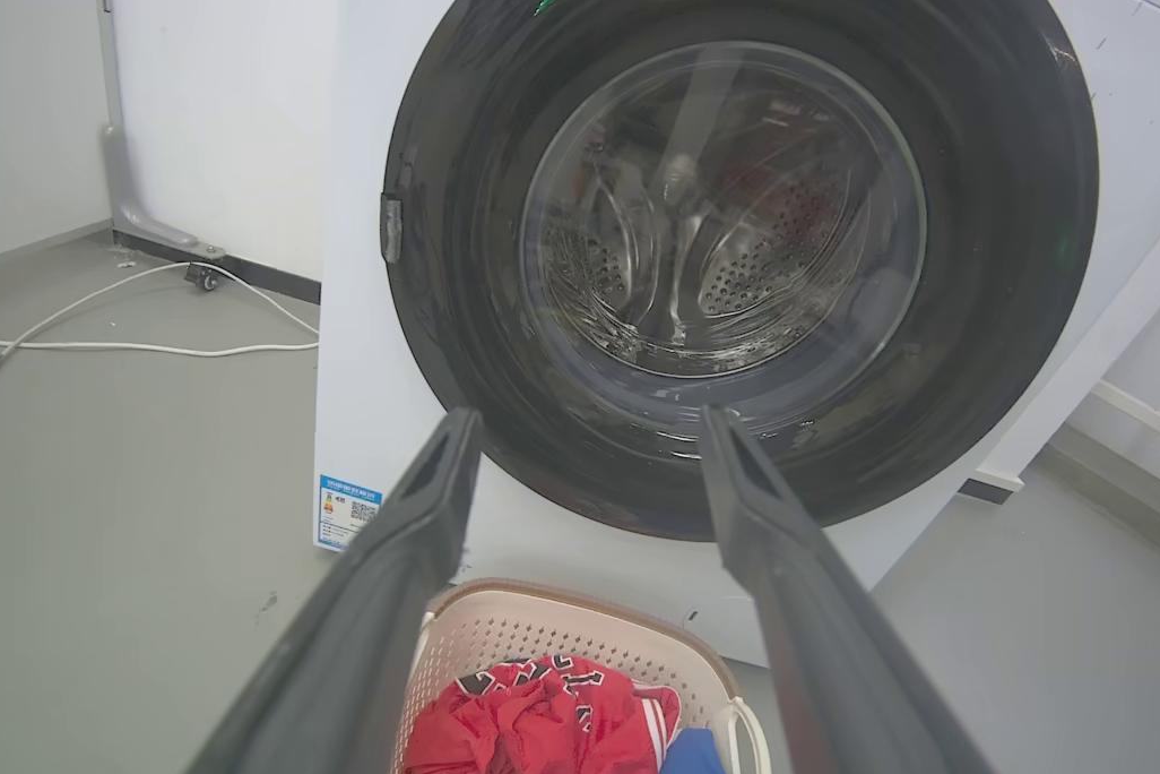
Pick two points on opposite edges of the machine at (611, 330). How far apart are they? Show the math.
Real span ≈ 63.6 cm
Opposite edges: (321, 330), (1081, 330)
Span in the image = 1081 − 321 = 760 px
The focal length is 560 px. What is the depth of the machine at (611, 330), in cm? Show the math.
Depth = focal length × real span ÷ span in the image = 560 × 63.6 ÷ 760 = 46.9 cm
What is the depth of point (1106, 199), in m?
0.377
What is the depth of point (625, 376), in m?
0.531
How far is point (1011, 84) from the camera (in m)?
0.319
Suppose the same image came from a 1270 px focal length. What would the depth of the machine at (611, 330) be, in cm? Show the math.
Depth = focal length × real span ÷ span in the image = 1270 × 63.6 ÷ 760 = 106.3 cm
